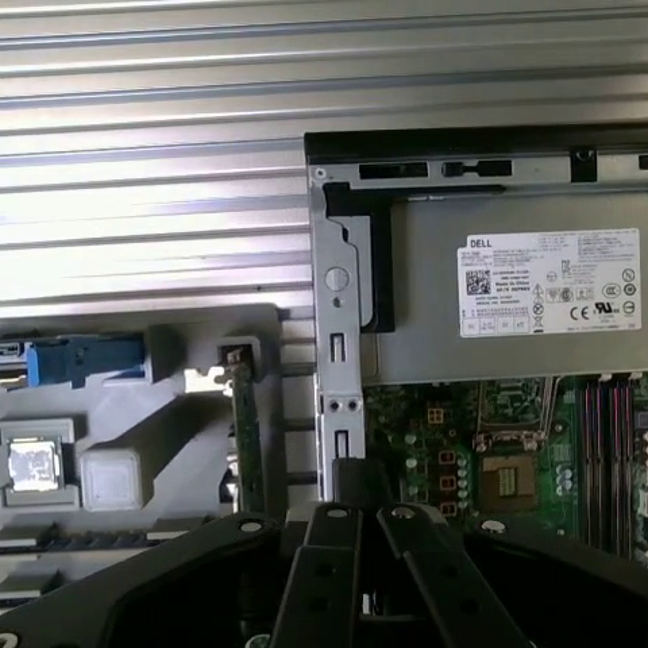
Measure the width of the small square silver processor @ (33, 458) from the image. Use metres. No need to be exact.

approximately 0.04 meters

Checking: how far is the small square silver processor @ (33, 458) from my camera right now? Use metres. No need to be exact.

approximately 0.36 meters

